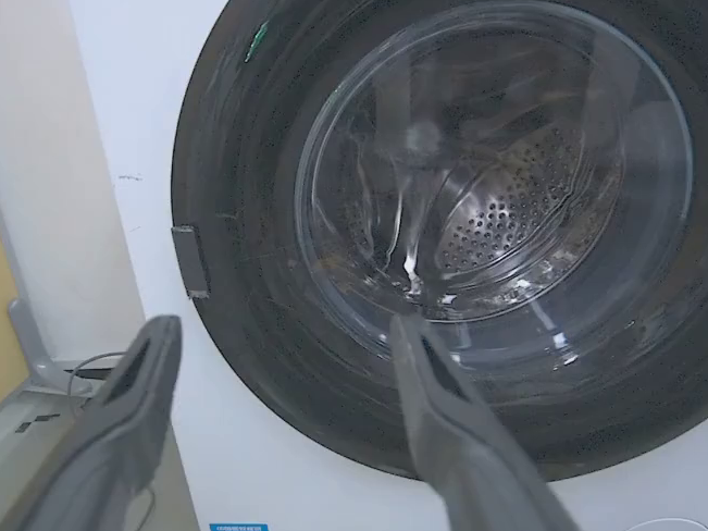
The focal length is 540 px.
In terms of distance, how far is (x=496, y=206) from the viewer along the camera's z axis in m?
0.493

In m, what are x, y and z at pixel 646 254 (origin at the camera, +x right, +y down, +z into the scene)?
(0.243, -0.009, 0.472)

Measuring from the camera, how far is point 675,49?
38.3 centimetres

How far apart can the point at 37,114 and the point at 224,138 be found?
0.780 meters

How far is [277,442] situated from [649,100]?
1.440ft

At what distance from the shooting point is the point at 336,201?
18.71 inches

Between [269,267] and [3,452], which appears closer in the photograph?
[269,267]

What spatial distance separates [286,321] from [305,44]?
223mm

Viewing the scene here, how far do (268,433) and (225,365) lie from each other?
0.089 m

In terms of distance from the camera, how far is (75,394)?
3.529 feet

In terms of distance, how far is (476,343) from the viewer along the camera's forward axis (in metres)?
0.519

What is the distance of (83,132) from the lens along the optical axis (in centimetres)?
97.1

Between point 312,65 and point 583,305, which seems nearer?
point 312,65

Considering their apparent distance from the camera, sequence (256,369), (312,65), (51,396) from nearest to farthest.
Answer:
(312,65) → (256,369) → (51,396)

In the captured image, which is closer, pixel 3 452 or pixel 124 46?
pixel 124 46

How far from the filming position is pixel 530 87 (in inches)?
17.28

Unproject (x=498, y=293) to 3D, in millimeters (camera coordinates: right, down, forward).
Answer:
(133, 27, 515)

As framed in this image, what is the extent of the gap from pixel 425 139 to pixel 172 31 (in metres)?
0.220

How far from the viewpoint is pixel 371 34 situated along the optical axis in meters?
0.392

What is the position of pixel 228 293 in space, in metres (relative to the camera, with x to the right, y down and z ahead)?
(-0.108, 0.024, 0.447)

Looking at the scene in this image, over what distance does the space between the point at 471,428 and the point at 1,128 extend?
1.175 meters

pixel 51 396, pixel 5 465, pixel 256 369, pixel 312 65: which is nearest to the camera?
pixel 312 65

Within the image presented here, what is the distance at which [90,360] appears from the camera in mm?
1134
